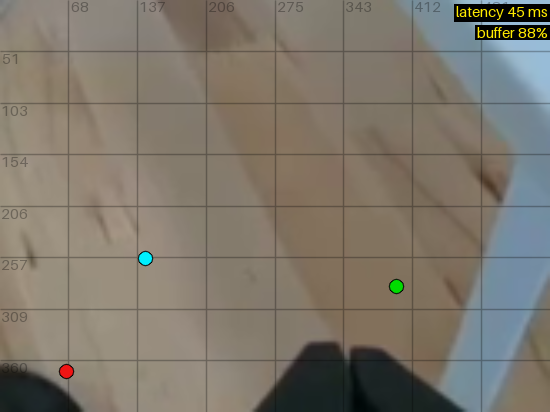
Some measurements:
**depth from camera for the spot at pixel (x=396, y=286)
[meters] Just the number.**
0.301

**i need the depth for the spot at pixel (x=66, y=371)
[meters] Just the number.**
0.279

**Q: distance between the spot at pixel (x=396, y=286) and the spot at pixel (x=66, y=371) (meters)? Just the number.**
0.109

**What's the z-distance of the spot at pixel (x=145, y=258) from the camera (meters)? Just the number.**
0.306

